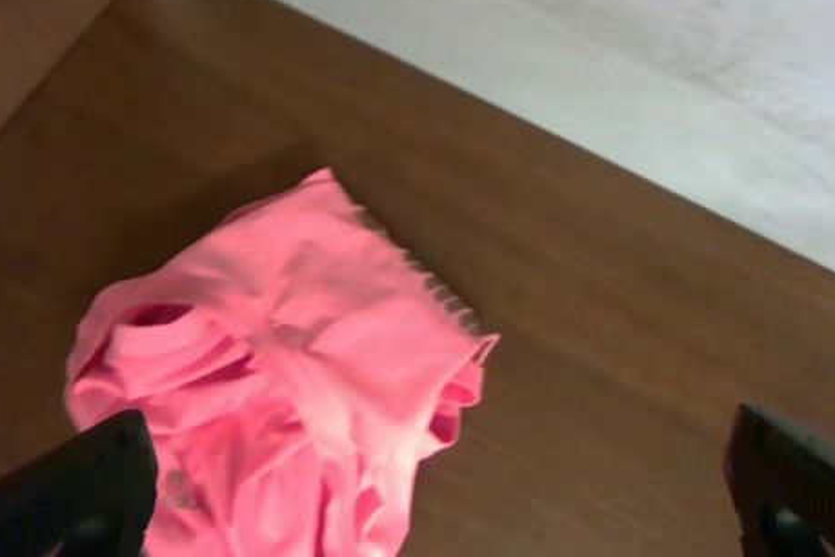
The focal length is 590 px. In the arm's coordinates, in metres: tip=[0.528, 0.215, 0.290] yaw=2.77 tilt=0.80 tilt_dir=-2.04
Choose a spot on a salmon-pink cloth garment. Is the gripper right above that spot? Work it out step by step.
Salmon-pink cloth garment: pixel (284, 348)
Spot straight below the gripper: (393, 438)
Gap right in the picture: about -0.062 m
Gap up in the picture: about 0.047 m
Picture right, in the arm's axes = (cos(yaw), sin(yaw)) = (cos(2.77), sin(2.77)) = (-0.932, 0.363)
Picture up, in the arm's axes = (-sin(yaw), cos(yaw)) = (-0.363, -0.932)
Move = gap right * picture right + gap up * picture up = -0.062 * (-0.932, 0.363) + 0.047 * (-0.363, -0.932) = (0.041, -0.066) m
Target = tip + move = (0.528, 0.215) + (0.041, -0.066) = (0.569, 0.149) m
Length of the move = sqrt(0.041^2 + (-0.066)^2) = 0.078 m
Lined up (within 0.02 m)? 0.078 >= 0.02, so no
